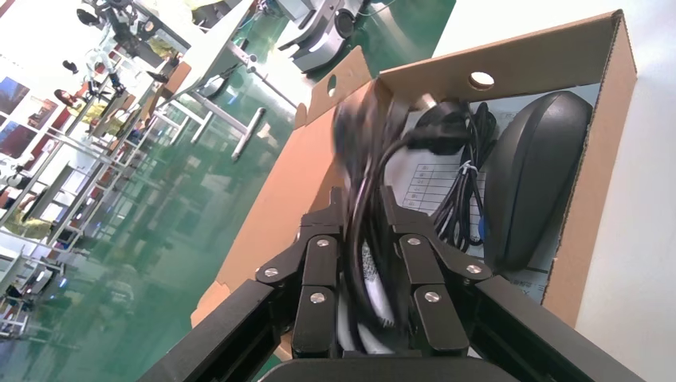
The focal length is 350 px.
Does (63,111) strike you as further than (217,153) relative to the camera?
Yes

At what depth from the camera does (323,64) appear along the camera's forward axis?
2.51 metres

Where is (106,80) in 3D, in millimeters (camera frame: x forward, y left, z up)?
(5259, 3557, 1756)

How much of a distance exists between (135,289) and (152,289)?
17.60 inches

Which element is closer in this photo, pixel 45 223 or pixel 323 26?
pixel 323 26

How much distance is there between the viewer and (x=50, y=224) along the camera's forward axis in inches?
213.44

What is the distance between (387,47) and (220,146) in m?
2.05

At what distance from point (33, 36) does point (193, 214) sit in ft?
17.32

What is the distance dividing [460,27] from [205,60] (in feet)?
5.40

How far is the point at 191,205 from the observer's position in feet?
10.62

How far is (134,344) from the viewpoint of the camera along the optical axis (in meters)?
2.65

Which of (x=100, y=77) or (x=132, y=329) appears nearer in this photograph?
(x=132, y=329)

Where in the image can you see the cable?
(414, 143)

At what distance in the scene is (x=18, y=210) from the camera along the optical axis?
5.17 meters

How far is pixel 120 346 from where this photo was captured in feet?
9.24

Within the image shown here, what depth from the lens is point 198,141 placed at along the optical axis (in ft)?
13.52

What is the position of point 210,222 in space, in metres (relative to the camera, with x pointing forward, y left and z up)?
(2.705, 1.000, -0.213)

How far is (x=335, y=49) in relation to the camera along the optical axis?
232.4 cm
